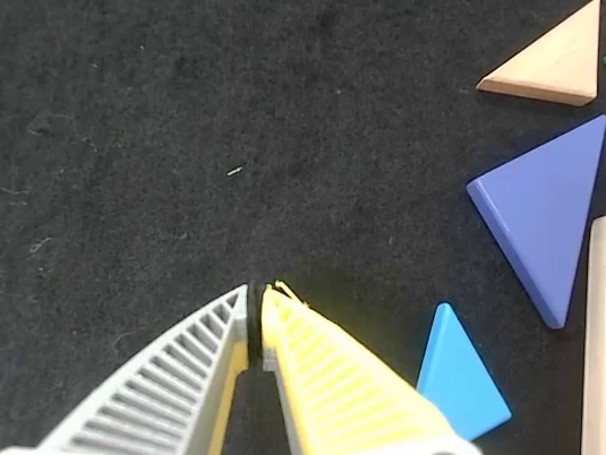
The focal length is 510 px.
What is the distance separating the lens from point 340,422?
0.09 meters

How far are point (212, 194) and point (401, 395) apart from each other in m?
0.09

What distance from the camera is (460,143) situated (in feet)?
0.54

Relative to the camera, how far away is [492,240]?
0.517 feet

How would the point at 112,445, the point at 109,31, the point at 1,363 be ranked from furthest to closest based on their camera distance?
the point at 109,31
the point at 1,363
the point at 112,445

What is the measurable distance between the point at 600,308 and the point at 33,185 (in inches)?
6.68

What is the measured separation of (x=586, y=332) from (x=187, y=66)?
14.5 cm

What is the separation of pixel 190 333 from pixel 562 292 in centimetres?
10.3

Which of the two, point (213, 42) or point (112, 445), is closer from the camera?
point (112, 445)

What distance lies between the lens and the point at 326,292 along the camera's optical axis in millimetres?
152

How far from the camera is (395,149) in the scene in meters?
0.16

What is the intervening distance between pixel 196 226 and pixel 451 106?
0.291 feet

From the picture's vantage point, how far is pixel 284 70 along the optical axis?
16.6 cm

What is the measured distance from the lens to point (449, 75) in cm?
16.8

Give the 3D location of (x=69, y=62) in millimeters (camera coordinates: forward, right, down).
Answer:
(162, -75, -53)

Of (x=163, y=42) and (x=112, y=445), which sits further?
(x=163, y=42)

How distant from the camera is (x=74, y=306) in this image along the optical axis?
0.15 metres

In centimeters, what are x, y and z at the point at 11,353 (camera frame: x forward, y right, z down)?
(14.4, -8.3, 3.6)

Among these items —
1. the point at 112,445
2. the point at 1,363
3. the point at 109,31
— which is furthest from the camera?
the point at 109,31

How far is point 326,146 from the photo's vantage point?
16.1 cm

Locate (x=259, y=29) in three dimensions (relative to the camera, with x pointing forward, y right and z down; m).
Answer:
(0.168, -0.014, -0.065)

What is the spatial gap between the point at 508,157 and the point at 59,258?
0.14 meters

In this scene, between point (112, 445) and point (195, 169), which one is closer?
point (112, 445)
